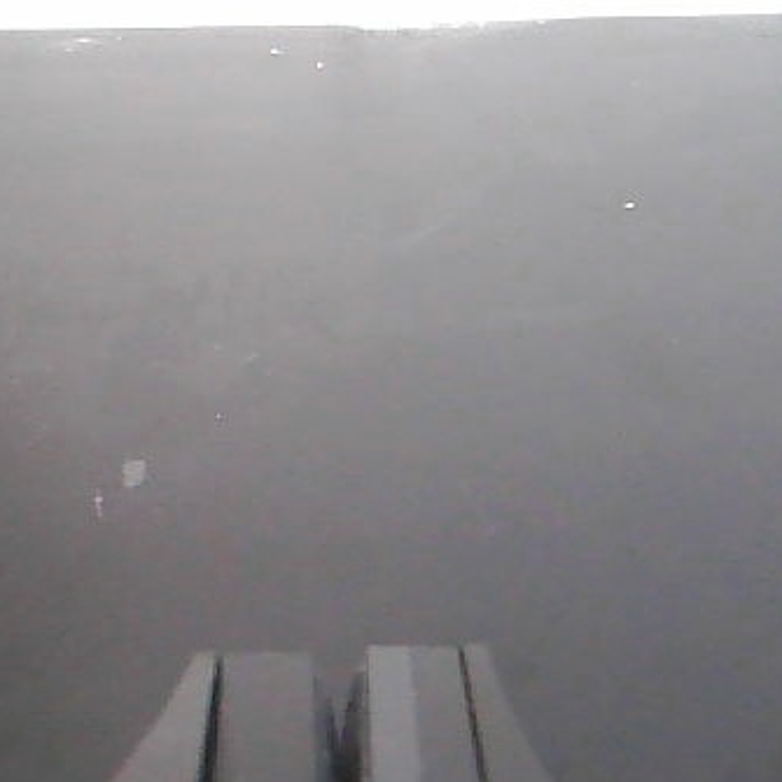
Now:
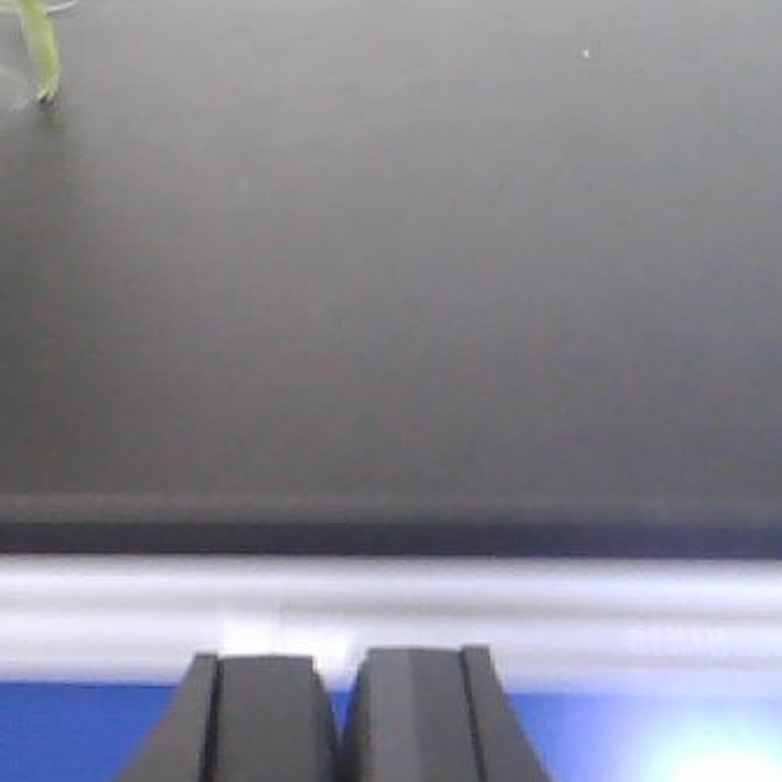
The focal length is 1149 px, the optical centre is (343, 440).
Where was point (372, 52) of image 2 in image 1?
[339, 198]
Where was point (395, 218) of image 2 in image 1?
[369, 548]
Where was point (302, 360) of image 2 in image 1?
out of view
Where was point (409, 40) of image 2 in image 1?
[390, 177]
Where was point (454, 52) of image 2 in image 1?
[449, 198]
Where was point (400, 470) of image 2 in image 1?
out of view
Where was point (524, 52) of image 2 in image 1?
[544, 199]
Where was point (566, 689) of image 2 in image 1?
out of view
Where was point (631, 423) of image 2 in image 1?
out of view
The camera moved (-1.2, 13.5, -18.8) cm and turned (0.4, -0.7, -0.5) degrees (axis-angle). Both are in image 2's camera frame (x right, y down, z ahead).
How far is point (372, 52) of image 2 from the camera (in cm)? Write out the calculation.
In image 1: (339, 198)
Lens distortion: small
Corrected for the turn = (339, 198) rotated by (-0.4, 0.7, 0.5) degrees = (355, 206)
Shift in y = 206 − 52 = 154 px
Pixels from centre = 206 − 440 = -234 px
Depth = (focal length × move down − pixels from centre × move ahead) ÷ shift = (1149 × 13.5 − (-234) × (-18.8)) ÷ 154 = (15511.5 − 4399.2) ÷ 154 = 11112.3 ÷ 154 = 72.2 cm
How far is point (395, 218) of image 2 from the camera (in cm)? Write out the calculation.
In image 1: (369, 548)
Lens distortion: small
Corrected for the turn = (369, 548) rotated by (-0.4, 0.7, 0.5) degrees = (382, 556)
Shift in y = 556 − 218 = 338 px
Pixels from centre = 556 − 440 = 116 px
Depth = (focal length × move down − pixels from centre × move ahead) ÷ shift = (1149 × 13.5 − 116 × (-18.8)) ÷ 338 = (15511.5 − (-2180.8)) ÷ 338 = 17692.3 ÷ 338 = 52.3 cm
